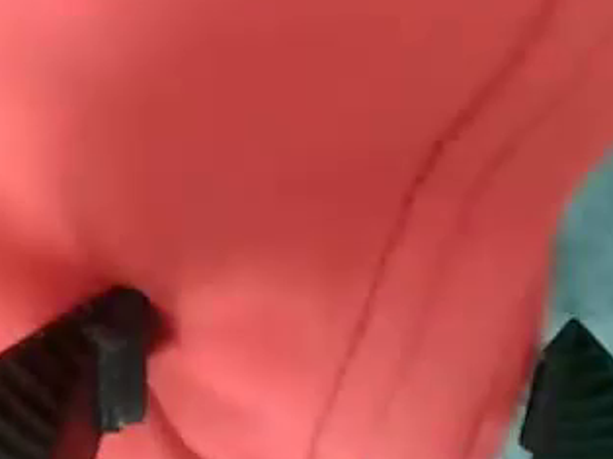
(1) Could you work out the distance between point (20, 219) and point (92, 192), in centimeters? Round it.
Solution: 1 cm
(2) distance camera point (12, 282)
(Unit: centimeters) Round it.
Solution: 11 cm
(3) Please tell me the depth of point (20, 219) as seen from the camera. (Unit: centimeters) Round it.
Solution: 11 cm
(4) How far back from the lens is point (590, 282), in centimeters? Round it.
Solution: 13 cm
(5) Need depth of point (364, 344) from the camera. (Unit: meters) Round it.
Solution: 0.12 m
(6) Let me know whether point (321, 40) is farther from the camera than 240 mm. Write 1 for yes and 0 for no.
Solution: 0
